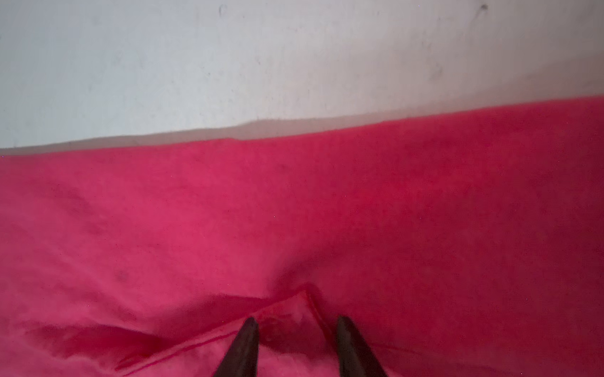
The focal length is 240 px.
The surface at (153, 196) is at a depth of 4 in.
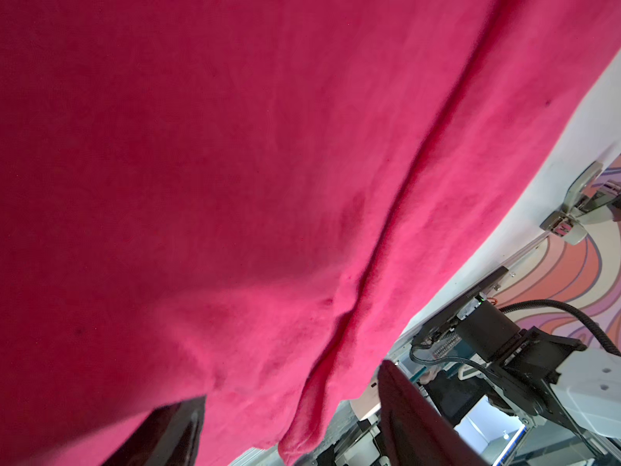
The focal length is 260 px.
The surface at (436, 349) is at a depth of 16 in.
